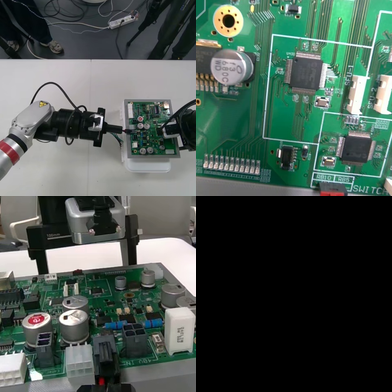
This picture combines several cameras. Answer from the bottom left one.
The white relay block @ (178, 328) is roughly 1.7 centimetres across.
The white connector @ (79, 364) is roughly 1.4 centimetres across.
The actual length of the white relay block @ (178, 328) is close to 2.5 centimetres.
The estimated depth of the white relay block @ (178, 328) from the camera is 13.2 centimetres.
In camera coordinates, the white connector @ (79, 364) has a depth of 12.5 centimetres.
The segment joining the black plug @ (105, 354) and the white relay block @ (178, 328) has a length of 4.2 centimetres.
